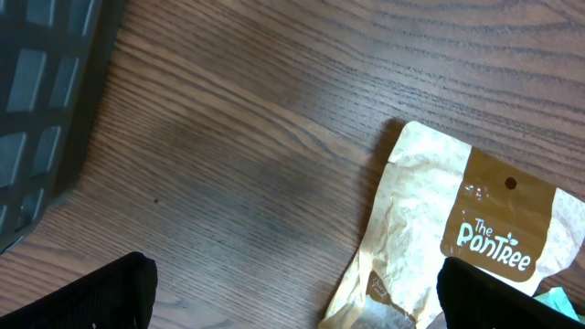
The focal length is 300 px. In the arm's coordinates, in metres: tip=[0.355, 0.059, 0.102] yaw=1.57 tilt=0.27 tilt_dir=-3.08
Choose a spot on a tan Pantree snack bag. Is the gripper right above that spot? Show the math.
Tan Pantree snack bag: pixel (462, 206)
Where the gripper would land: (295, 184)
Offset right in the picture ≈ 0.098 m
Offset up in the picture ≈ -0.004 m
Picture right, in the arm's axes = (cos(yaw), sin(yaw)) = (cos(1.57), sin(1.57)) = (0.001, 1.000)
Picture up, in the arm's axes = (-sin(yaw), cos(yaw)) = (-1.000, 0.001)
Move = offset right * picture right + offset up * picture up = 0.098 * (0.001, 1.000) + (-0.004) * (-1.000, 0.001) = (0.004, 0.098) m
New position = tip + move = (0.355, 0.059) + (0.004, 0.098) = (0.359, 0.157) m
Length of the move = sqrt(0.004^2 + 0.098^2) = 0.098 m
Lined up (within 0.02 m)? 0.098 >= 0.02, so no
